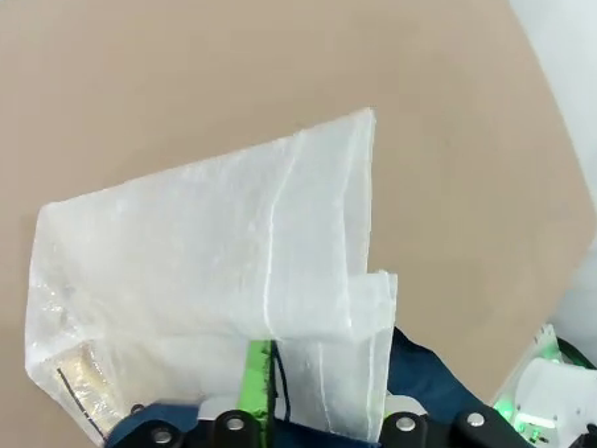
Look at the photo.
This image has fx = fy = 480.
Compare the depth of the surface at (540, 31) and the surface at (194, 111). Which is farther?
The surface at (540, 31)
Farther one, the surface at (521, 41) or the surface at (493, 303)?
The surface at (521, 41)
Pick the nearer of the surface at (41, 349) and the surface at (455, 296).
The surface at (41, 349)
